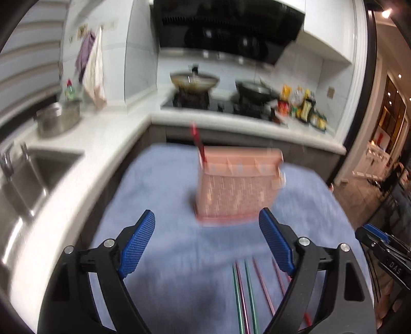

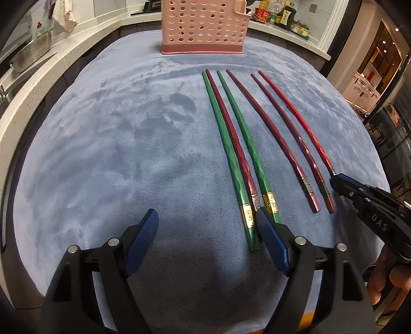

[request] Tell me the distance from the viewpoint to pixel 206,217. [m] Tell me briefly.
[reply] 0.119 m, roughly.
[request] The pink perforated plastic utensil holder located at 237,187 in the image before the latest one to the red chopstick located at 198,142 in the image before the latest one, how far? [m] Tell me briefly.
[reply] ~0.117 m
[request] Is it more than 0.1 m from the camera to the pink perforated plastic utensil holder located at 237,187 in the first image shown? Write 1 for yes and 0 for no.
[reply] 1
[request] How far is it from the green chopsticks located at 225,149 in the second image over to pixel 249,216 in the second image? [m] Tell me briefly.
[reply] Looks like 0.066 m.
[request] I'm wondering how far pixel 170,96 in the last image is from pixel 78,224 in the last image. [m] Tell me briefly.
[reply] I get 0.173 m.
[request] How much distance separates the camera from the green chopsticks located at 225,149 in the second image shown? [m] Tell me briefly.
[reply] Somewhere near 0.151 m.
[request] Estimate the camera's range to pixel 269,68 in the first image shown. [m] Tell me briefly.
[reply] About 1.017 m from the camera.
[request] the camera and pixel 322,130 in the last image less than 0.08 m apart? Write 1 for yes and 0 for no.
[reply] 0
